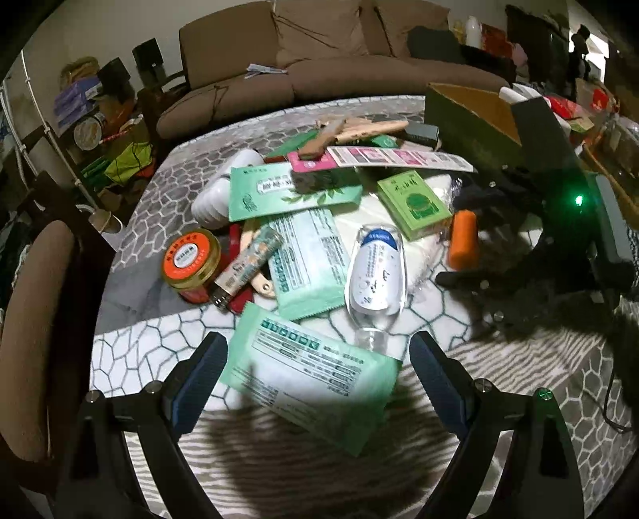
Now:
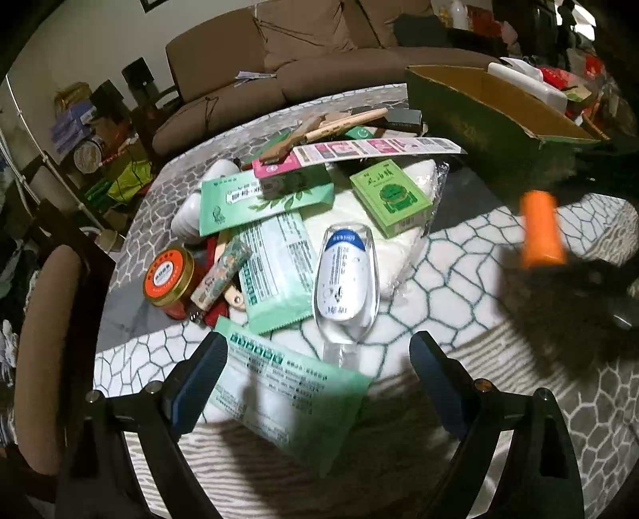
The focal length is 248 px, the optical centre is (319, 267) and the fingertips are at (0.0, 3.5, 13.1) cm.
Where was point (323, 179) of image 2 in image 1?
[352, 180]
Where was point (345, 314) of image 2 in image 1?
[380, 304]
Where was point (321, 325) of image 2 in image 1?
[354, 314]
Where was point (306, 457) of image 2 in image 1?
[340, 438]
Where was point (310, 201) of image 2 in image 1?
[342, 199]
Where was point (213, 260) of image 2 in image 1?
[238, 246]
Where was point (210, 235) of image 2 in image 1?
[236, 222]
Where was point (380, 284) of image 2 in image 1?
[408, 281]
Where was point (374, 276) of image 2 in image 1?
[404, 273]
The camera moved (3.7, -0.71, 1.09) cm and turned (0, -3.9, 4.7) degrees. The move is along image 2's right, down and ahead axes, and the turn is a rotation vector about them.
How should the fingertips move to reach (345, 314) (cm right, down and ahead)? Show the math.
Same point in image 1: (380, 304)
Lens distortion: small
Without the rotation = (380, 304) rotated by (0, 3.9, -4.7) degrees = (401, 299)
Shift in x = 401 - 345 = 56 px
Pixels from centre = 401 - 319 = 82 px
Depth = (focal length * move right - pixels from centre * move ahead) / shift = (248 * 3.7 - 82 * 1.09) / 56 = (917.6 - 89.38) / 56 = 828.22 / 56 = 14.8 cm
Right of the camera = (x - centre x) * depth / focal length = (345 - 319) * 14.8 / 248 = 1.6 cm
Down from the camera = (y - centre y) * depth / focal length = (314 - 267) * 14.8 / 248 = 2.8 cm
From the fingertips = (right, down, depth) - fingertips = (1.6, 2.8, 14.8) - (0.0, 3.5, 13.1) = (1.6, -0.7, 1.7) cm
Would the fingertips close on that exact spot? no
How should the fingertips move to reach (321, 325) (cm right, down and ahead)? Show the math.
Same point in image 1: (354, 314)
Lens distortion: small
Without the rotation = (354, 314) rotated by (0, 3.9, -4.7) degrees = (375, 311)
Shift in x = 375 - 321 = 54 px
Pixels from centre = 375 - 319 = 56 px
Depth = (focal length * move right - pixels from centre * move ahead) / shift = (248 * 3.7 - 56 * 1.09) / 54 = (917.6 - 61.04) / 54 = 856.56 / 54 = 15.9 cm
Right of the camera = (x - centre x) * depth / focal length = (321 - 319) * 15.9 / 248 = 0.1 cm
Down from the camera = (y - centre y) * depth / focal length = (325 - 267) * 15.9 / 248 = 3.7 cm
From the fingertips = (right, down, depth) - fingertips = (0.1, 3.7, 15.9) - (0.0, 3.5, 13.1) = (0.1, 0.2, 2.8) cm
Would the fingertips close on that exact spot? no
